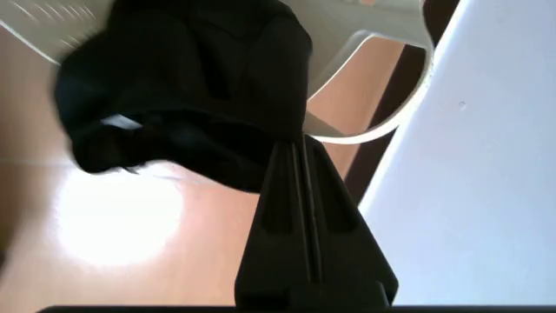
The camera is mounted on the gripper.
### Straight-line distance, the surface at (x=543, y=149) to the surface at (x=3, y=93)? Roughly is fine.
90 centimetres

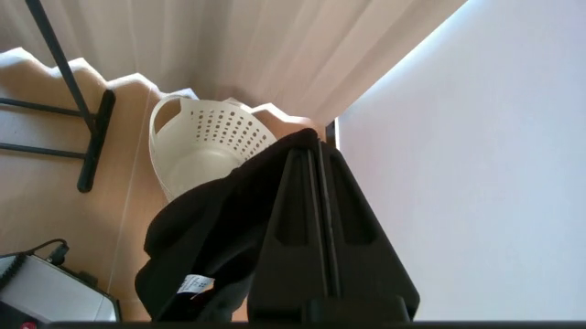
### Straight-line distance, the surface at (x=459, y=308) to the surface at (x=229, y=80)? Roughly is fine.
105 centimetres

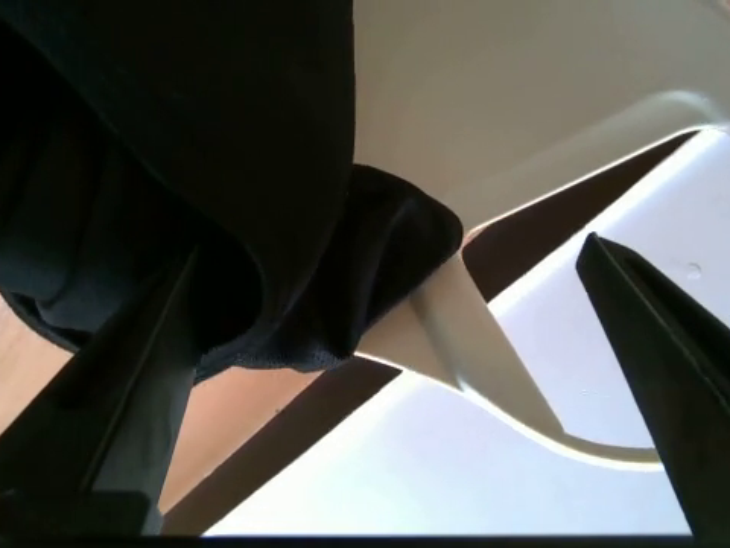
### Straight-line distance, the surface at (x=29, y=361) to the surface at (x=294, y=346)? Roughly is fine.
55 centimetres

